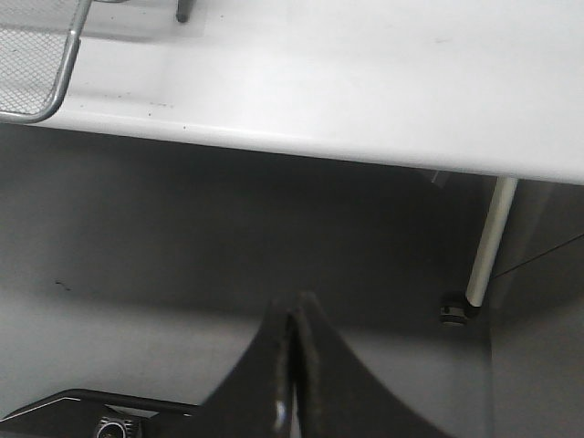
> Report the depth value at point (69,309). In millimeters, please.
1040 millimeters
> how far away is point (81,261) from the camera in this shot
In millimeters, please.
1077 millimeters
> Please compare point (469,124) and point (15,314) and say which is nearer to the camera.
Point (469,124)
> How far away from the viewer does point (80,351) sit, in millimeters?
1008 millimeters
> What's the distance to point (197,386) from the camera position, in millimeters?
992 millimeters
